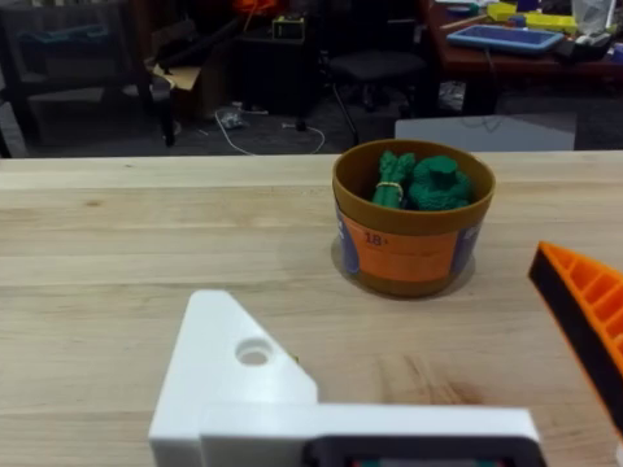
**Is the bucket at (413, 227) less than 60 cm away from where the picture was taken? Answer in JSON.**
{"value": true}

**Estimate how far from the lens the surface at (191, 110) is. In centimetres, please. Answer in JSON.**
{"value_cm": 305.9}

**From this vantage point, how far off is the surface at (112, 308) in centimetres? Answer in JSON.**
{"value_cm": 42.0}

**Which is further off, the surface at (112, 182) or the surface at (146, 292)? Answer in JSON.**
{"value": "surface at (112, 182)"}

**Could you check if the surface at (329, 327) is closer to the camera than 53 cm? Answer in JSON.**
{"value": true}

**Looking at this photo, is the surface at (11, 350) or the surface at (457, 40) farther from where the picture was taken? Answer in JSON.**
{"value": "surface at (457, 40)"}

**How far is the surface at (112, 308) away from the surface at (112, 182) in centimetres? Answer in JSON.**
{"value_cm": 24.3}

